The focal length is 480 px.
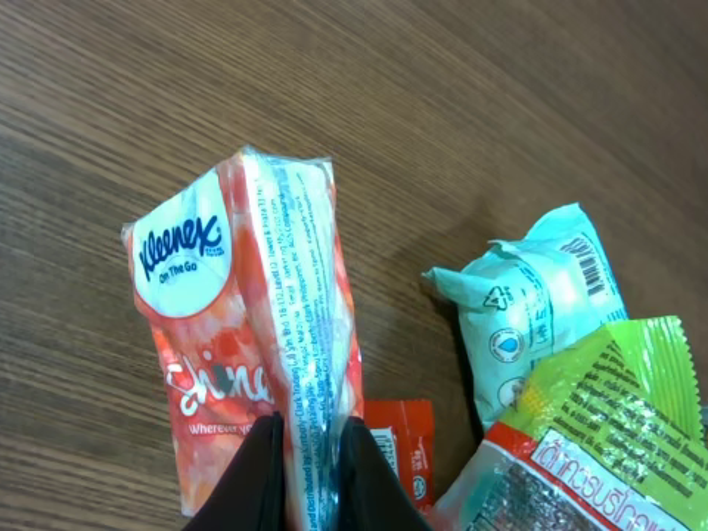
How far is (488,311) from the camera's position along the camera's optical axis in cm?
17.7

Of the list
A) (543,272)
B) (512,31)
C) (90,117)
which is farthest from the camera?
(512,31)

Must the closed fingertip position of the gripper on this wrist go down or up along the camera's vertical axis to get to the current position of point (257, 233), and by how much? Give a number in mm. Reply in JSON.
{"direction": "up", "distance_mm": 40}

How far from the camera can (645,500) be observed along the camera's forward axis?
0.476 feet

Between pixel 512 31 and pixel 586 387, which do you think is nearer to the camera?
pixel 586 387

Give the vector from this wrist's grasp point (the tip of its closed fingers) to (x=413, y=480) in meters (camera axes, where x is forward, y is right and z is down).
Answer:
(0.077, 0.029, 0.042)

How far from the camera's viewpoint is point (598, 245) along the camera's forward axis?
0.203 meters

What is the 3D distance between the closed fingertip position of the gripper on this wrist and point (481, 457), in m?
0.084

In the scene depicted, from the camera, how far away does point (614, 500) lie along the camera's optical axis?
0.145m

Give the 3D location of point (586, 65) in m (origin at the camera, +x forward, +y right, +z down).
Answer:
(0.314, 0.146, -0.126)

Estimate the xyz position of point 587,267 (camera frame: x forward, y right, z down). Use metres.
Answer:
(0.192, 0.089, 0.001)

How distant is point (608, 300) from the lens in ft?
0.640

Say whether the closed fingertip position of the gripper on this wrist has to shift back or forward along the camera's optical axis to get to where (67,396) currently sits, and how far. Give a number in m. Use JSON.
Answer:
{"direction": "forward", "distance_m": 0.035}

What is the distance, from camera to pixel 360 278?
7.44 inches

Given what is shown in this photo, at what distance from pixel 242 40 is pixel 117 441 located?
0.152m

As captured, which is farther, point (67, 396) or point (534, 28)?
point (534, 28)

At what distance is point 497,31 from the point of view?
274 millimetres

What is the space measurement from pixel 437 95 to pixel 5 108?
0.593 feet

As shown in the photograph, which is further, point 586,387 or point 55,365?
point 586,387

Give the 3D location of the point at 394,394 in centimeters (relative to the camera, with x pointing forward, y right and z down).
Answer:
(18.5, 1.5, 4.9)

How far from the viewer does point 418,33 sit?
240 millimetres

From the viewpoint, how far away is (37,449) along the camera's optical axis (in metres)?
0.123

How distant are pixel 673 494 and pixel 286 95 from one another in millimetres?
186

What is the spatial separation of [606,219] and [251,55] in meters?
0.217

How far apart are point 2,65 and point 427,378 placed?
0.604 ft

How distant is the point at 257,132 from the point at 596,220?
20.0 cm

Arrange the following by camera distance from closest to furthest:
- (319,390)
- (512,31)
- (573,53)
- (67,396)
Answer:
(319,390)
(67,396)
(512,31)
(573,53)
